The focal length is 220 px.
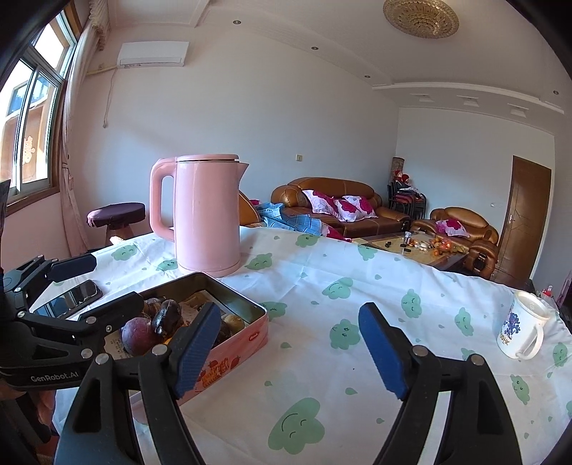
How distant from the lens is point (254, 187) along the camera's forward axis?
2.644 metres

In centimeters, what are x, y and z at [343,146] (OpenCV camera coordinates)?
(88.4, -161.2, 319.9)

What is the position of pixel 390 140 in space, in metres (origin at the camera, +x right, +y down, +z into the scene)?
(2.104, -2.190, 3.811)

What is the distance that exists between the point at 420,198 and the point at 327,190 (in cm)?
200.0

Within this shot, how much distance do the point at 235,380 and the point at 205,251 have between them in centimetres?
24.6

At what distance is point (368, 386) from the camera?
198 millimetres

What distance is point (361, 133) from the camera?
3.334 m

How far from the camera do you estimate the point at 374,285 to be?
0.392 meters

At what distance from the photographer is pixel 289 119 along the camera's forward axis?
2571 millimetres

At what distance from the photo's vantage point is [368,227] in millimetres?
2564

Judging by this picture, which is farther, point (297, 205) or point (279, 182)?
point (279, 182)

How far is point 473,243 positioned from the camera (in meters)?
2.343

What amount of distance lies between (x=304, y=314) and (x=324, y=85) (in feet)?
11.392

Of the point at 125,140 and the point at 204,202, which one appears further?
the point at 125,140

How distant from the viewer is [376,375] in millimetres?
215

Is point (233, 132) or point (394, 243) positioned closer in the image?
point (394, 243)

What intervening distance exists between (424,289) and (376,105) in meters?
4.283
